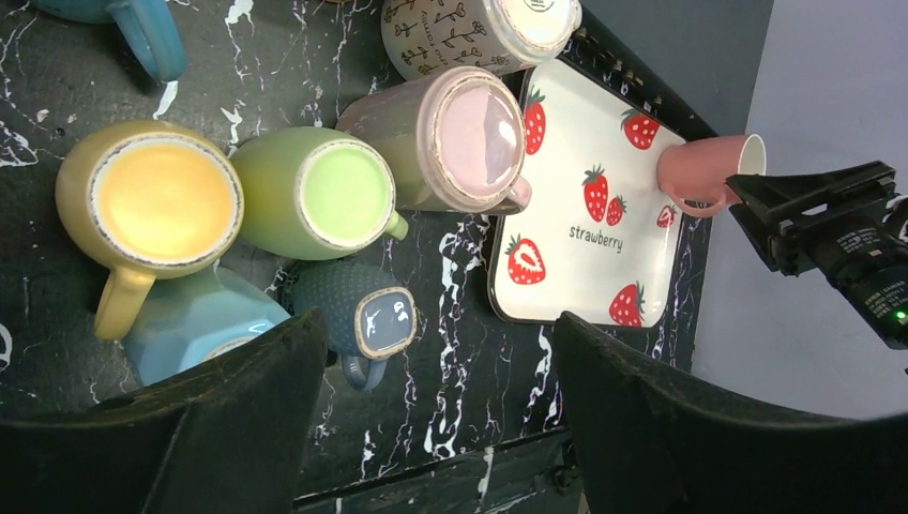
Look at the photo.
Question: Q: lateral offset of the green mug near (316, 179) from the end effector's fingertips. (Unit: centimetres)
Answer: 6.1 cm to the left

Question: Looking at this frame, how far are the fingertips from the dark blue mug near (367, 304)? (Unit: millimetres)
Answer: approximately 127 mm

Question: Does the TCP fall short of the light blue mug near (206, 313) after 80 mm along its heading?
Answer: nope

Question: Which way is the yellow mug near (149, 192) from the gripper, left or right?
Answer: left

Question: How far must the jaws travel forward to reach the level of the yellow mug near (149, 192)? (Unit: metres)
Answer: approximately 0.057 m

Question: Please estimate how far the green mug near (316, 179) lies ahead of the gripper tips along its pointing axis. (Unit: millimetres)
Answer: approximately 94 mm

